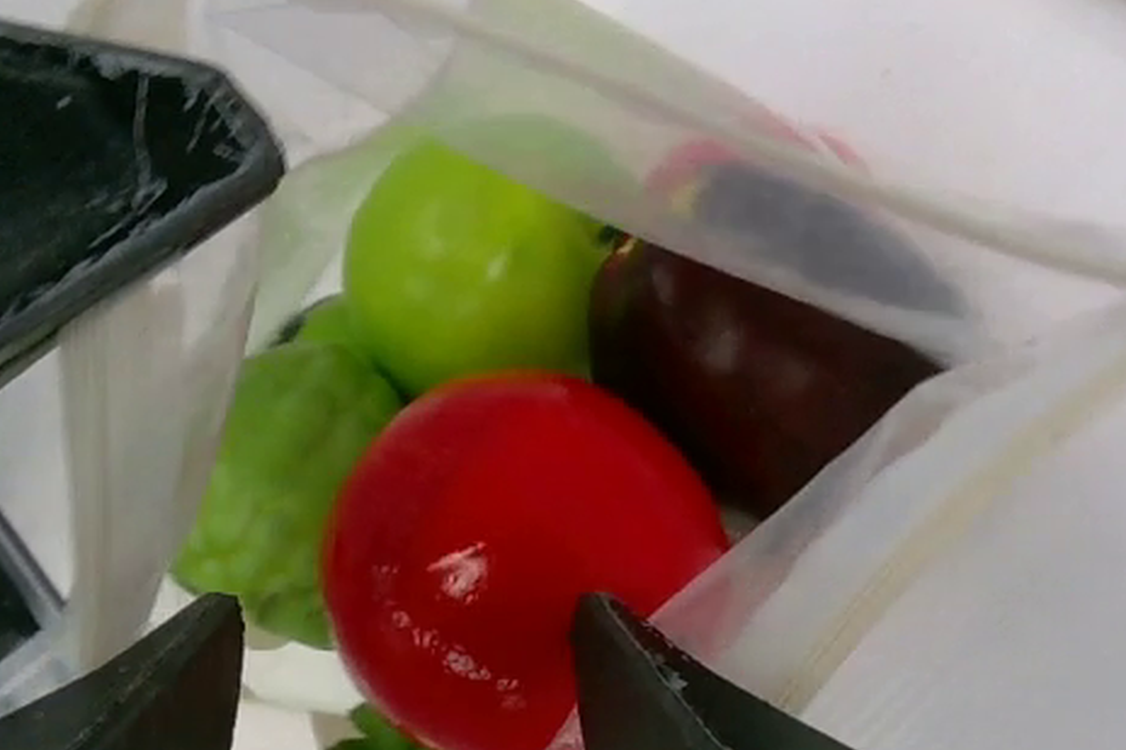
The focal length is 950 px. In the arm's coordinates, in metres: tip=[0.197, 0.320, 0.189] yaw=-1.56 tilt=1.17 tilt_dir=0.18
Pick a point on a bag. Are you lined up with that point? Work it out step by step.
Bag: pixel (911, 683)
Where the gripper would land if lowered straight down: (462, 631)
Error right in the picture ≈ 0.087 m
Error up in the picture ≈ -0.004 m
Picture right, in the arm's axes = (cos(yaw), sin(yaw)) = (cos(-1.56), sin(-1.56)) = (0.011, -1.000)
Picture up, in the arm's axes = (-sin(yaw), cos(yaw)) = (1.000, 0.011)
Move = error right · picture right + error up · picture up = 0.087 · (0.011, -1.000) + (-0.004) · (1.000, 0.011) = (-0.003, -0.087) m
New position = tip + move = (0.197, 0.320) + (-0.003, -0.087) = (0.194, 0.233) m
Distance to move = √((-0.003)² + (-0.087)²) = 0.087 m
Lined up (within 0.02 m)? 0.087 ≥ 0.02, so no
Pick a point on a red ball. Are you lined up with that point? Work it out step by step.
Red ball: pixel (518, 493)
Where the gripper would land if lowered straight down: (462, 631)
Error right in the picture ≈ 0.011 m
Error up in the picture ≈ 0.025 m
Picture right, in the arm's axes = (cos(yaw), sin(yaw)) = (cos(-1.56), sin(-1.56)) = (0.011, -1.000)
Picture up, in the arm's axes = (-sin(yaw), cos(yaw)) = (1.000, 0.011)
Move = error right · picture right + error up · picture up = 0.011 · (0.011, -1.000) + 0.025 · (1.000, 0.011) = (0.025, -0.011) m
New position = tip + move = (0.197, 0.320) + (0.025, -0.011) = (0.222, 0.309) m
Distance to move = √(0.025² + (-0.011)²) = 0.027 m
Lined up (within 0.02 m)? 0.027 ≥ 0.02, so no
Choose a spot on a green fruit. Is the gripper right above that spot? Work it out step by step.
Green fruit: pixel (469, 268)
Where the gripper would land if lowered straight down: (462, 631)
Error right in the picture ≈ -0.005 m
Error up in the picture ≈ 0.085 m
Picture right, in the arm's axes = (cos(yaw), sin(yaw)) = (cos(-1.56), sin(-1.56)) = (0.011, -1.000)
Picture up, in the arm's axes = (-sin(yaw), cos(yaw)) = (1.000, 0.011)
Move = error right · picture right + error up · picture up = -0.005 · (0.011, -1.000) + 0.085 · (1.000, 0.011) = (0.085, 0.006) m
New position = tip + move = (0.197, 0.320) + (0.085, 0.006) = (0.282, 0.326) m
Distance to move = √(0.085² + 0.006²) = 0.085 m
Lined up (within 0.02 m)? 0.085 ≥ 0.02, so no
